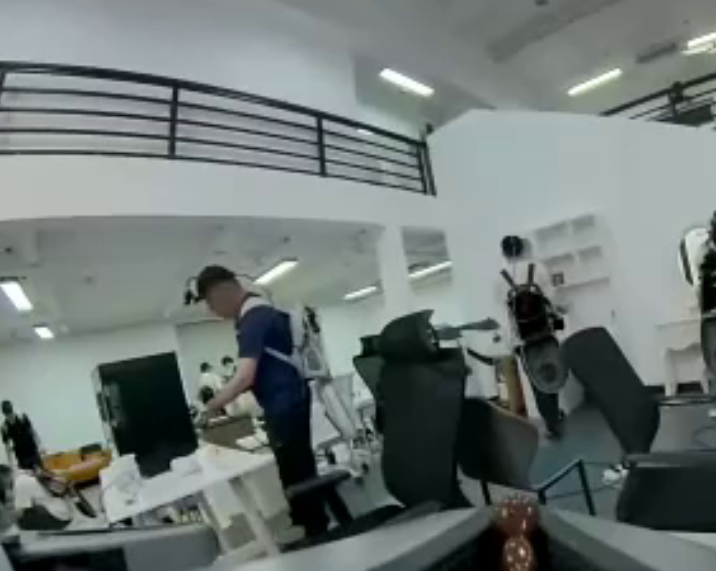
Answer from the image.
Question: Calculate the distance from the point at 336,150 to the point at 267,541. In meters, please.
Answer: 3.90 m.

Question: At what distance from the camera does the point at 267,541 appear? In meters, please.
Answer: 1.33 m.

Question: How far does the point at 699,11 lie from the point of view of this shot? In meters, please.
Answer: 3.86 m.

